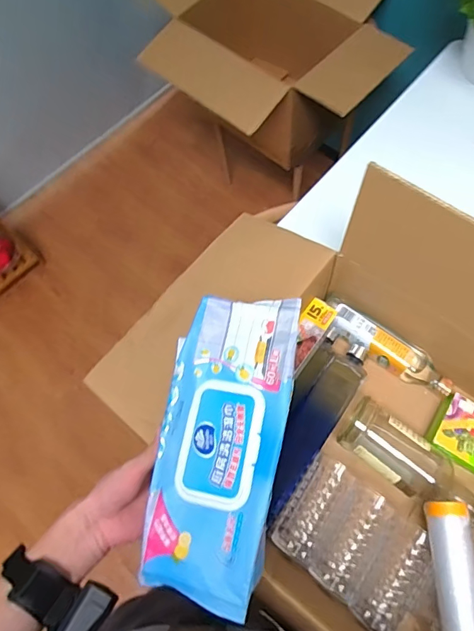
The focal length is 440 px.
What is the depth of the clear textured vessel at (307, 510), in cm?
63.9
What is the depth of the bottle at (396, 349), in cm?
73.3
